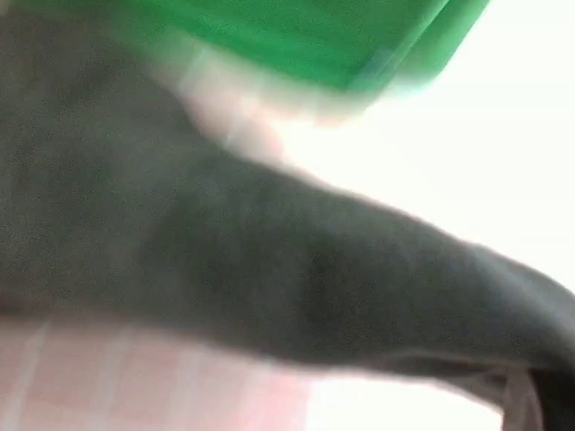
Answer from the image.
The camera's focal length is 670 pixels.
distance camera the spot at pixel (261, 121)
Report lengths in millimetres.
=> 593
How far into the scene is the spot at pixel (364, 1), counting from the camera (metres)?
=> 0.596
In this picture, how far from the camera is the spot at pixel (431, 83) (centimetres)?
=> 68.4
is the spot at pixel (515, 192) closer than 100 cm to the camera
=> yes
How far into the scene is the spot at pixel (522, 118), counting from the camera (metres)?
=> 0.710
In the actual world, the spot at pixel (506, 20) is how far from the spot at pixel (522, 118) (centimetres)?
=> 13.7
